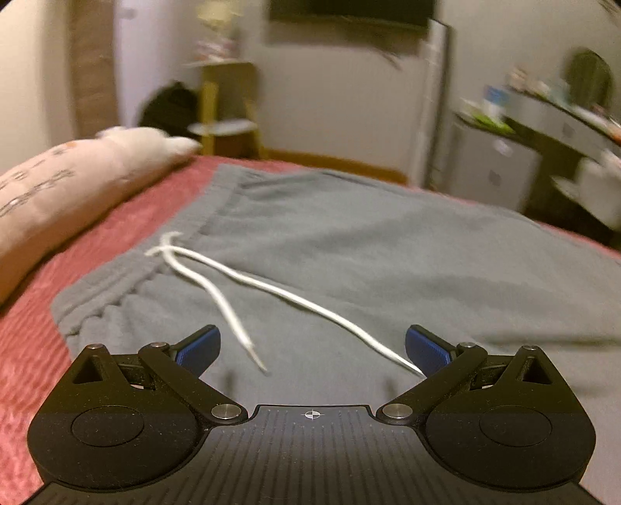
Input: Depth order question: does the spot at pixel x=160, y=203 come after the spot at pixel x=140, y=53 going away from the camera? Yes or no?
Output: no
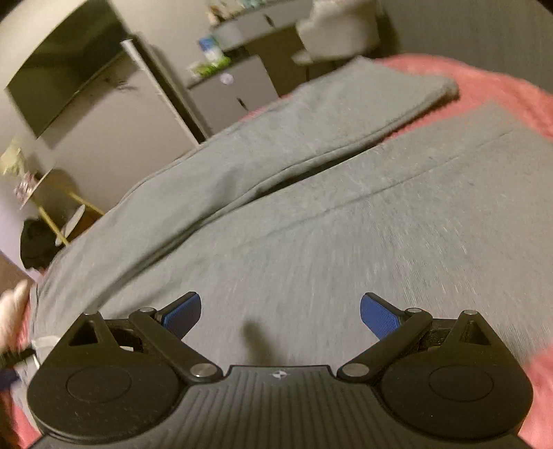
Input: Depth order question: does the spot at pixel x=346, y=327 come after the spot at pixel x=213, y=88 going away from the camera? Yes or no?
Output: no
